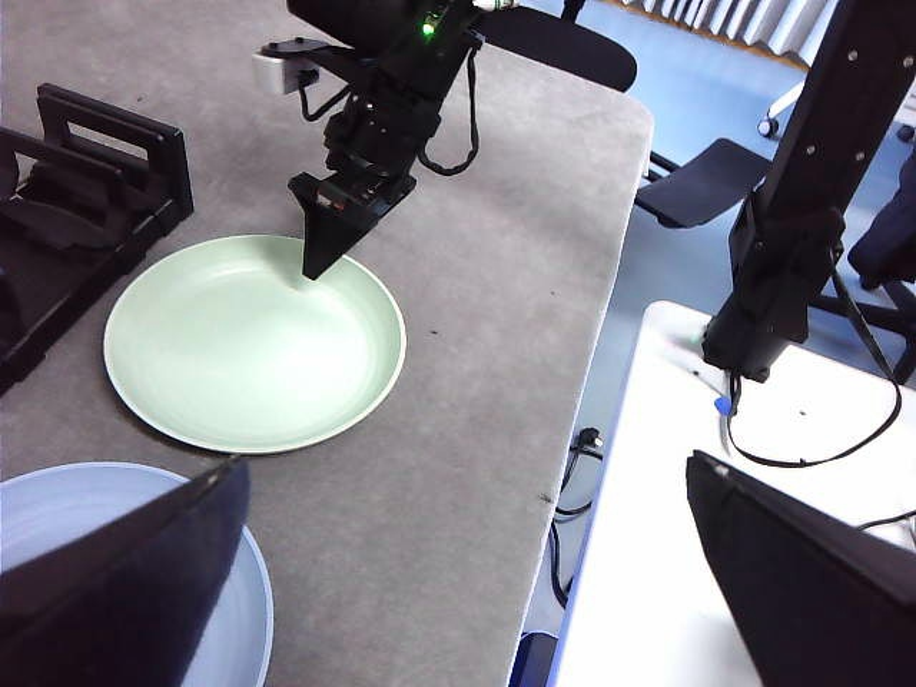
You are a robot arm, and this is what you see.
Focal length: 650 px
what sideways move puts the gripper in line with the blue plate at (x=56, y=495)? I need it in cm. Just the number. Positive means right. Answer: -23.3
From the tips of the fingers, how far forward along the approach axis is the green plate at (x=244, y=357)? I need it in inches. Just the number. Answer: 12.8
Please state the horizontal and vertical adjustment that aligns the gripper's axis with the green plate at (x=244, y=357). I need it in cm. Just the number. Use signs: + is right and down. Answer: -16.3, 10.2
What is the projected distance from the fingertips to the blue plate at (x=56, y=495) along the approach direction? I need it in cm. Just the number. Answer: 20.1
